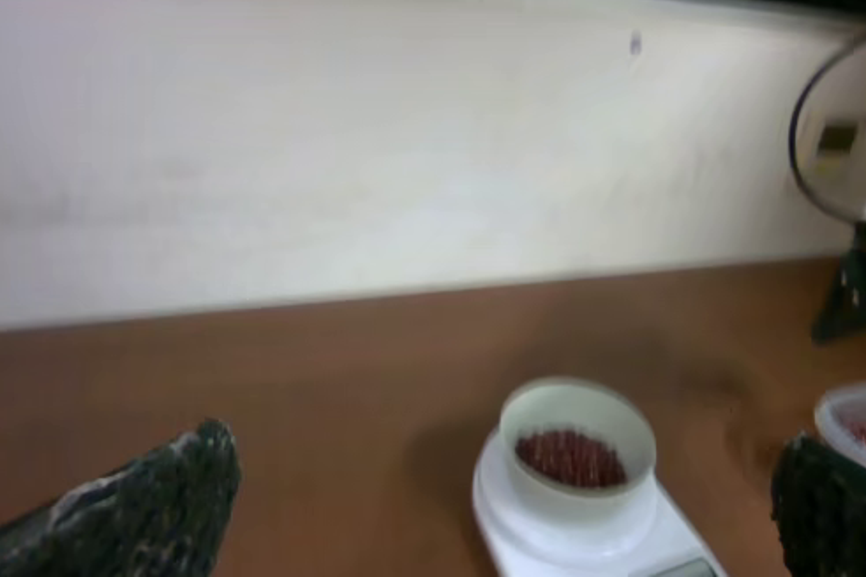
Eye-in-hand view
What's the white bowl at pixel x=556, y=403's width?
11 cm
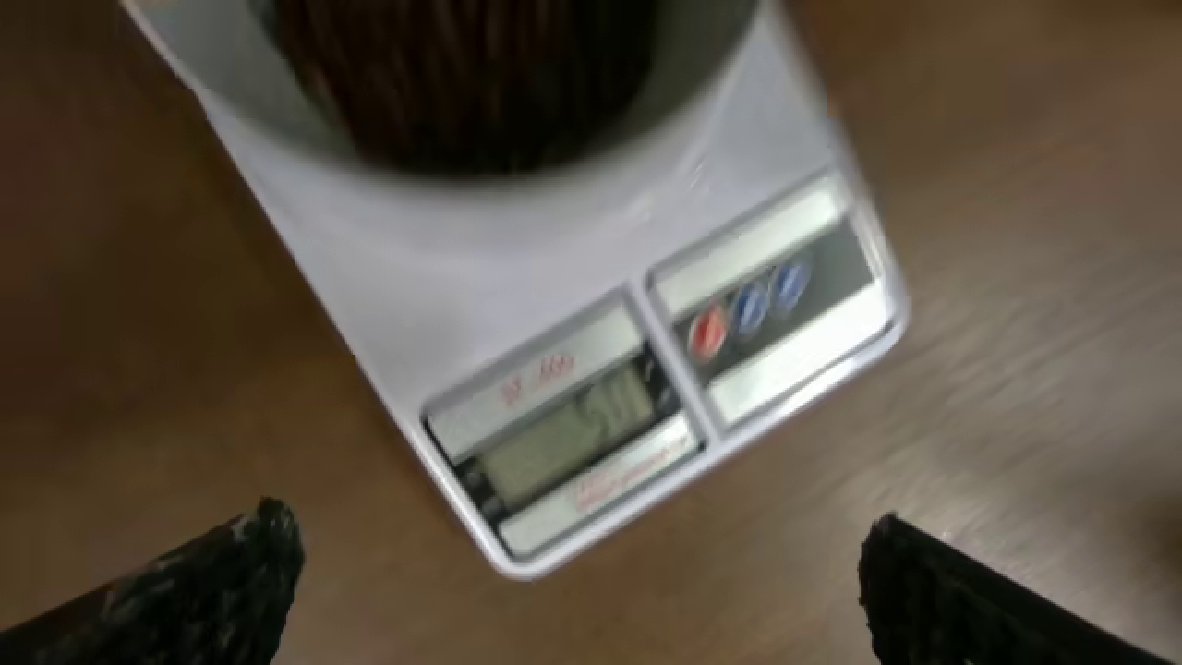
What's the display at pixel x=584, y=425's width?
2 cm
